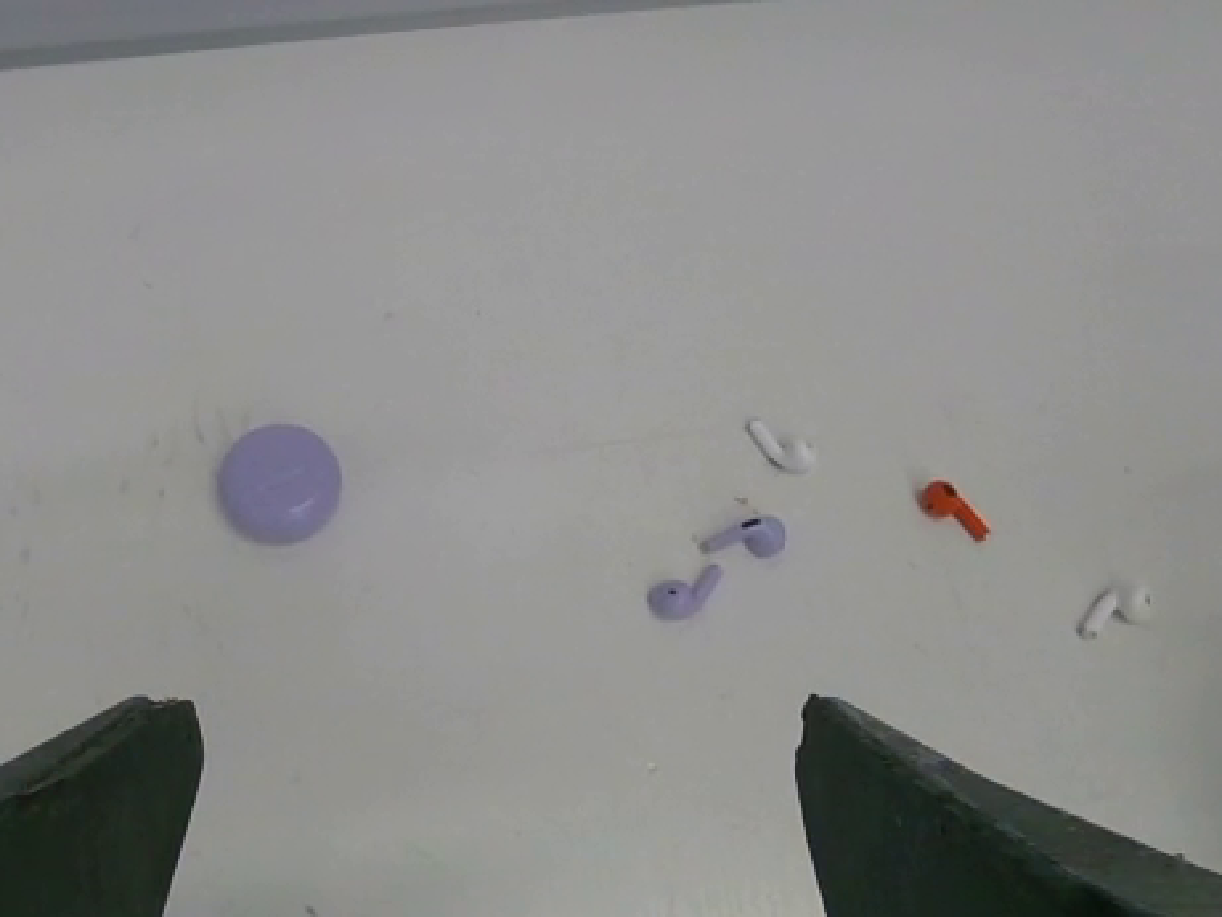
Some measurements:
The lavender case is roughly 1.9 inches across.
